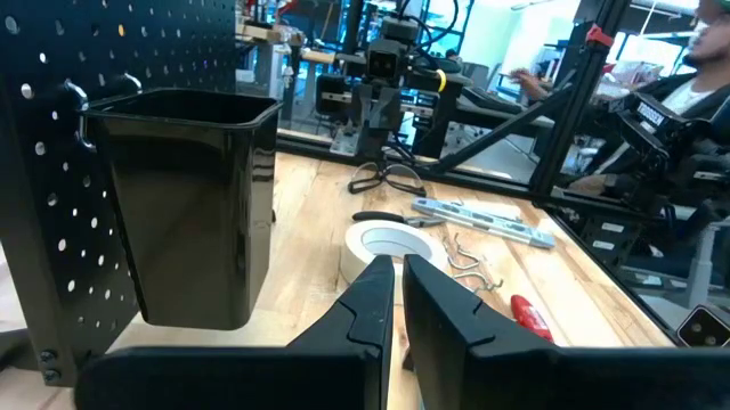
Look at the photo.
To bring the white tape roll at (x=373, y=237) horizontally closer to the screw at (x=51, y=375), is moving it leftward in the image the wrong way?
=> no
To tap the screw at (x=51, y=375) on the edge nearest to the gripper, which edge should the gripper aim for, right or left as seen by the camera?
=> right
